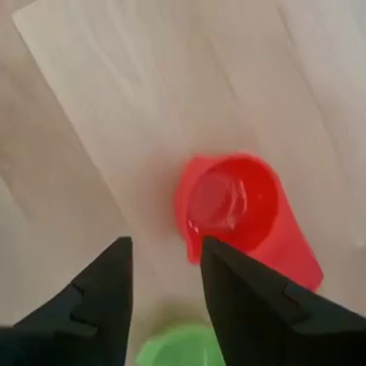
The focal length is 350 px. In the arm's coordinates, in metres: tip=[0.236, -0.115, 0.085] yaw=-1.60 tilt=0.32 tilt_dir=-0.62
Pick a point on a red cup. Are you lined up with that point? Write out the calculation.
Red cup: pixel (244, 219)
Where the gripper would land: (121, 210)
Error right in the image ≈ 0.070 m
Error up in the image ≈ -0.005 m
Image right, in the arm's axes = (cos(yaw), sin(yaw)) = (cos(-1.60), sin(-1.60)) = (-0.029, -1.000)
Image up, in the arm's axes = (-sin(yaw), cos(yaw)) = (1.000, -0.029)
Move = error right × image right + error up × image up = 0.070 × (-0.029, -1.000) + (-0.005) × (1.000, -0.029) = (-0.007, -0.070) m
New position = tip + move = (0.236, -0.115) + (-0.007, -0.070) = (0.229, -0.185) m
Distance to move = √((-0.007)² + (-0.070)²) = 0.070 m
Lined up (within 0.02 m)? 0.070 ≥ 0.02, so no
